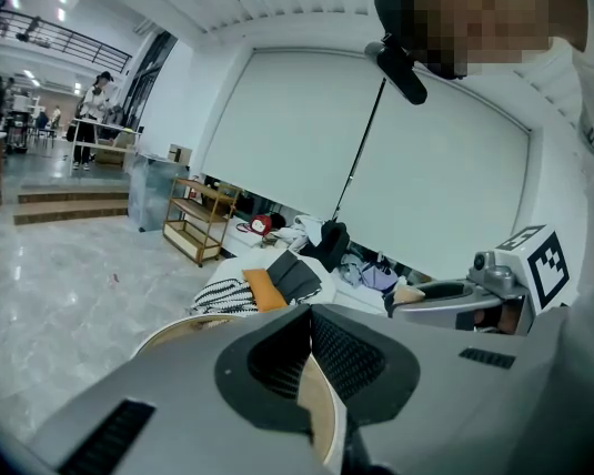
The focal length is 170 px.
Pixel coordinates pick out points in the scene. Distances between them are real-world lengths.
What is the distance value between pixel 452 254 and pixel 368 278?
82.5 centimetres

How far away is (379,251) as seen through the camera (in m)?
1.406

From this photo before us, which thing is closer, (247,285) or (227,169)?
(247,285)

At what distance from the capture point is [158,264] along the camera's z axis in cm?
120.8

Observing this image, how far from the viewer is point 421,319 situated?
123 mm

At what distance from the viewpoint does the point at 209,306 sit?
0.885 m

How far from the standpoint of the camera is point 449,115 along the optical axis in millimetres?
946

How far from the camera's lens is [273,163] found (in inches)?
62.88

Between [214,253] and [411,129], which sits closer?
[411,129]

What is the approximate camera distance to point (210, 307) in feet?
2.886

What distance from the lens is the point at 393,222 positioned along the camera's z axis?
132.5cm

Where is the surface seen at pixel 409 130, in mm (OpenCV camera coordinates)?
(989, -938, 1126)

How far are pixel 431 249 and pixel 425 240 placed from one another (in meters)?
0.099

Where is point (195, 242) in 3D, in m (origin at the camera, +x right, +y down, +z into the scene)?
(-1.047, 0.064, 1.611)

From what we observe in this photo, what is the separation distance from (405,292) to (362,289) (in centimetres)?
130.8

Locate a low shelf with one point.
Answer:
(200, 222)

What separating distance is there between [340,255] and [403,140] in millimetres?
1163
